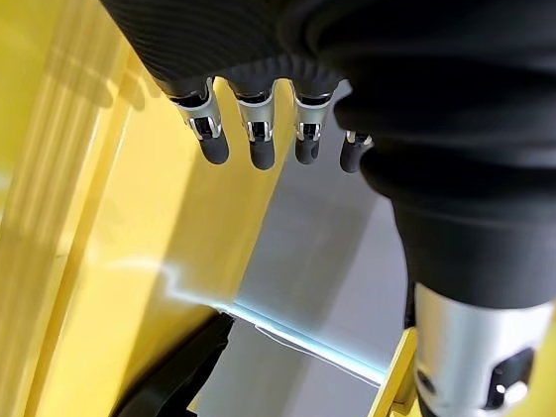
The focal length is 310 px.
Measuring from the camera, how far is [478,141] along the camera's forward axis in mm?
49

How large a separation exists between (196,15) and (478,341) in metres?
0.092

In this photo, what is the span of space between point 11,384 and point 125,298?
7.4cm

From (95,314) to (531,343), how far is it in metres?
0.216

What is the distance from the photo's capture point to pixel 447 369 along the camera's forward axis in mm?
67

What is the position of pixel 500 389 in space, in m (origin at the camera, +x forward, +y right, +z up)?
(0.064, 0.047, -0.039)

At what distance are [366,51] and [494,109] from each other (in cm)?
2.2

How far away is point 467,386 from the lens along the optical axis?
6.5 cm

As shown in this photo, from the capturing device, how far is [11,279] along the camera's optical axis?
16.1cm

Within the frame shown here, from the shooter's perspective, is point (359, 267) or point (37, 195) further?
point (359, 267)

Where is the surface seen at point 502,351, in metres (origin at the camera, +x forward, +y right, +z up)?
(0.061, 0.045, -0.029)

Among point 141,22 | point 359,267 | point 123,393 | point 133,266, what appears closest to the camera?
point 141,22

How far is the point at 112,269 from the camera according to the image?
0.638 feet

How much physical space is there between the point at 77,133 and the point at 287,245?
2.418 ft

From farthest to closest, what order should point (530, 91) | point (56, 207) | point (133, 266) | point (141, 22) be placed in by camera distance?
point (133, 266) > point (56, 207) > point (141, 22) > point (530, 91)

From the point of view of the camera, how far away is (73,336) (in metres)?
0.179

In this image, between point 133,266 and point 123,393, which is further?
point 123,393

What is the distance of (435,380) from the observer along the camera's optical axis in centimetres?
6.9

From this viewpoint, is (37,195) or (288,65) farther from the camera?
(37,195)

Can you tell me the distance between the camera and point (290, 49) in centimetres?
6.9

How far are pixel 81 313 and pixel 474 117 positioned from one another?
210 mm

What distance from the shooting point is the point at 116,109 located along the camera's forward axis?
0.523 feet

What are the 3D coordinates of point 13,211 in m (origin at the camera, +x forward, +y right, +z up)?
(0.159, -0.135, -0.002)
